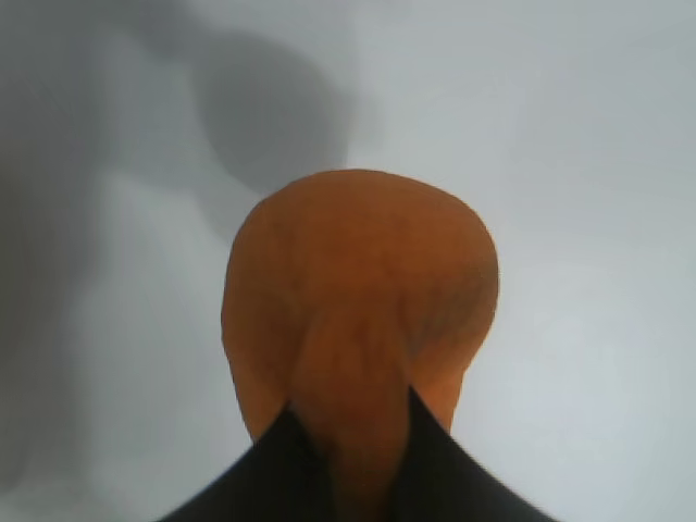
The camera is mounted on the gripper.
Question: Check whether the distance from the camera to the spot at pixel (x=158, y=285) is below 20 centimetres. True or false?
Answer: False.

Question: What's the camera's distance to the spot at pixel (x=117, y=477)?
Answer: The depth is 31.4 centimetres.

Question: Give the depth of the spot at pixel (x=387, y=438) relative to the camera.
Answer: The camera is 8.5 centimetres from the spot at pixel (x=387, y=438).

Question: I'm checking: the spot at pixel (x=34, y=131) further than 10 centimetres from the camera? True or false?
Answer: True.

